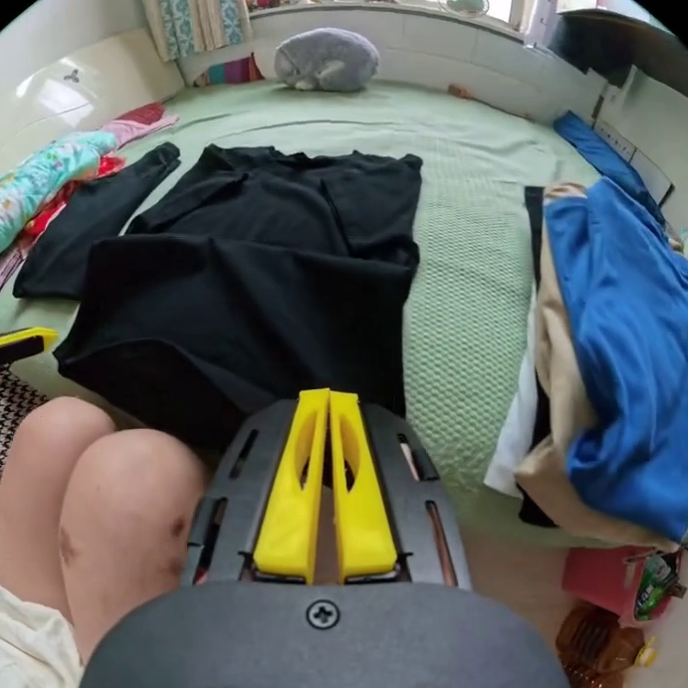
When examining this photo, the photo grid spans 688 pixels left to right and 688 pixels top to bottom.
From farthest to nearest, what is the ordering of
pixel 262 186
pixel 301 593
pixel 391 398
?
pixel 262 186
pixel 391 398
pixel 301 593

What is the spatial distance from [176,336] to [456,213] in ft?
1.33

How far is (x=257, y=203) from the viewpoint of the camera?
40.8cm

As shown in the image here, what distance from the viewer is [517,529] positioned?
0.724 feet

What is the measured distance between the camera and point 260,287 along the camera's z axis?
1.007 feet

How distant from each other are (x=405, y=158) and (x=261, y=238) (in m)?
0.27

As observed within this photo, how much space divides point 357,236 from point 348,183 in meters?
0.14

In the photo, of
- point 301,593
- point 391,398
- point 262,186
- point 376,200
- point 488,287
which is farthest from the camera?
point 262,186

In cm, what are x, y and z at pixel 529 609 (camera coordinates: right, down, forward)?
(56.3, 71.8, 44.0)

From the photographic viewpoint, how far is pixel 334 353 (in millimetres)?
264

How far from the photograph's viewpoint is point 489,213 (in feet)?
1.26

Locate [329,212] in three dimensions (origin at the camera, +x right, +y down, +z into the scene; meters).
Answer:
(-0.019, -0.182, 0.369)

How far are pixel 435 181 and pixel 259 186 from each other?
0.959ft

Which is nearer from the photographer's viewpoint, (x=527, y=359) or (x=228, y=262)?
(x=527, y=359)

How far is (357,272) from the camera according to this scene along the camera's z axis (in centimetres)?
29.3

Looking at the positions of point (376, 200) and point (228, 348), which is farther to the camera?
point (376, 200)

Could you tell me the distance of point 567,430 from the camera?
14.1 centimetres

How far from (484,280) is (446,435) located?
197mm

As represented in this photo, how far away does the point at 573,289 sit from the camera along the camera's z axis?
7.65 inches

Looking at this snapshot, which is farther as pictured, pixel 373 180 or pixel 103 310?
pixel 373 180

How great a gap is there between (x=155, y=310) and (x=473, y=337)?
0.37 m

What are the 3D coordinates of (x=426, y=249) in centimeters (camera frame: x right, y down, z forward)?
(10.2, -12.0, 33.6)

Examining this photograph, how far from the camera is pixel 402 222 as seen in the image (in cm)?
33.9
